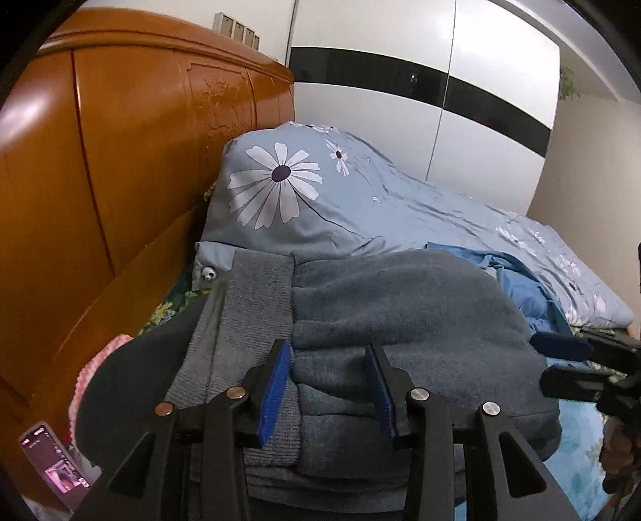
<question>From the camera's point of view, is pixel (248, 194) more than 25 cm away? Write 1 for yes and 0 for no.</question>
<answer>1</answer>
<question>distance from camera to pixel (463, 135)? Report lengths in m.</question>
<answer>about 1.278 m</answer>
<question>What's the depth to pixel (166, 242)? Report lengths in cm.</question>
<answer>about 39.7 cm</answer>
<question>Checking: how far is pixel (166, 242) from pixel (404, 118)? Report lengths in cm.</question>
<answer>about 157.8 cm</answer>
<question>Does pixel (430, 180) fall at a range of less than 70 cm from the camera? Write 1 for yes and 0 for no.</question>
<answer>0</answer>
